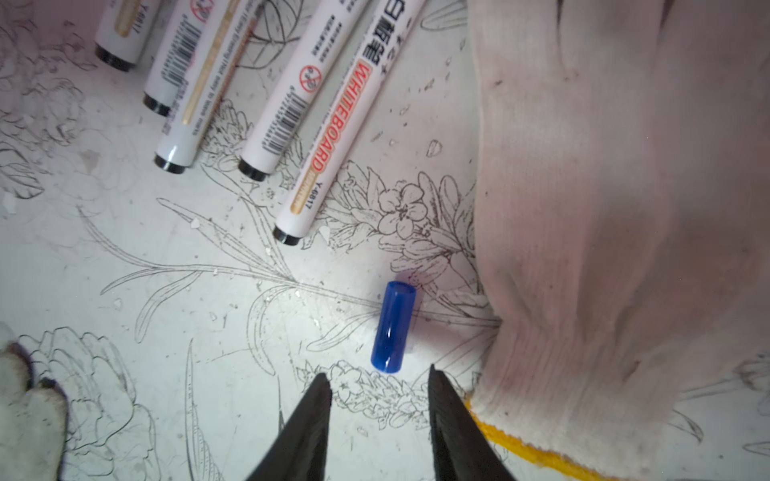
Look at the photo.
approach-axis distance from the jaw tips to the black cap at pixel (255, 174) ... 0.049 m.
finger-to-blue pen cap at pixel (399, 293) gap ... 0.033 m.
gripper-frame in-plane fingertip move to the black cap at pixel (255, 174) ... 0.052 m to the left, then 0.059 m up.
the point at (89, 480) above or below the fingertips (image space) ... Below.
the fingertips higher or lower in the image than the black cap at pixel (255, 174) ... Lower.
